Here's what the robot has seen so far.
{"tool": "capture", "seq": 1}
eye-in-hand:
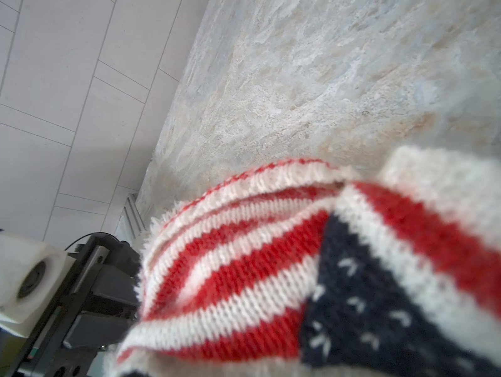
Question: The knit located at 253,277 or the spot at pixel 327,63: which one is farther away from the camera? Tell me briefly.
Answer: The spot at pixel 327,63, I'd say.

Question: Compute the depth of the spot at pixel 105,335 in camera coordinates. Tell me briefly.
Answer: About 0.137 m.

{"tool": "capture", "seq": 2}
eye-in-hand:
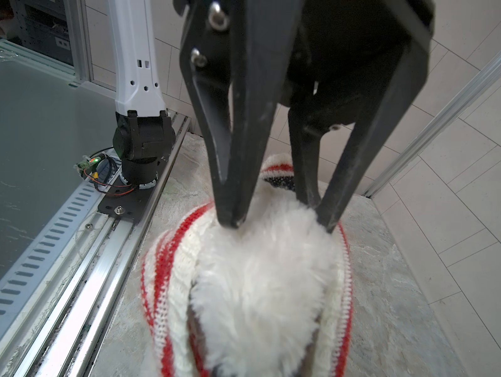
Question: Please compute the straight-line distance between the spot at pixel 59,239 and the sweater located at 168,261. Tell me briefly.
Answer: They're about 0.355 m apart.

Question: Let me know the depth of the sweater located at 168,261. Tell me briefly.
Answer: I'd estimate 0.083 m.

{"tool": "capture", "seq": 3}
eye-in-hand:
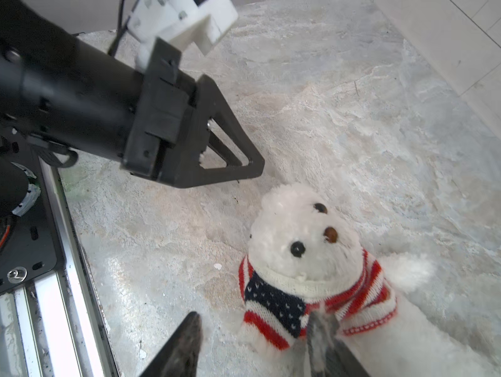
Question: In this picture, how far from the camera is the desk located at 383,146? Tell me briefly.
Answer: Roughly 0.369 m.

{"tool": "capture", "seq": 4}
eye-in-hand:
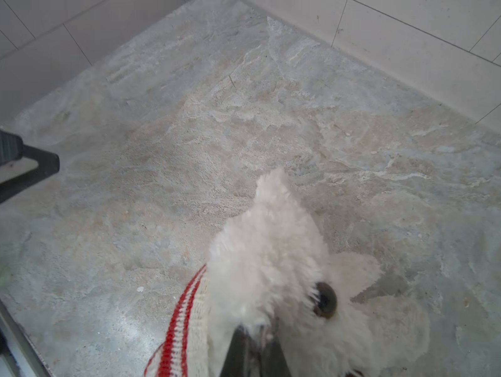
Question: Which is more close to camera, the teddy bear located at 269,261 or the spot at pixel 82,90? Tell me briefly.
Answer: The teddy bear located at 269,261 is nearer the lens.

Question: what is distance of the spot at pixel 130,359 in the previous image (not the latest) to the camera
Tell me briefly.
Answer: Looks like 0.207 m.

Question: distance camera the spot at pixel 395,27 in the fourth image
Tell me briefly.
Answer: 0.425 m, roughly.

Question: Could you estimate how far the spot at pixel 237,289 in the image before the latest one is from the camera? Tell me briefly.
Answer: It's 0.248 m away.

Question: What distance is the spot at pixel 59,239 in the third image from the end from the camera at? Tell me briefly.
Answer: It's 0.319 m away.

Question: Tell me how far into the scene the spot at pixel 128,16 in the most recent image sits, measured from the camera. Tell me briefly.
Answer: I'd say 0.545 m.

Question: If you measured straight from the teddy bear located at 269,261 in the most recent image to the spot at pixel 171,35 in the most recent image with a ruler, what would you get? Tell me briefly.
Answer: Approximately 0.585 m.

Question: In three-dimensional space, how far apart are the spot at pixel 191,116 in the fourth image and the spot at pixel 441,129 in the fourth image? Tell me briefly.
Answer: approx 0.470 m

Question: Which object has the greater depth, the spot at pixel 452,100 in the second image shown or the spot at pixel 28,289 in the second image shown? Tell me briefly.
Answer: The spot at pixel 452,100 in the second image shown is deeper.

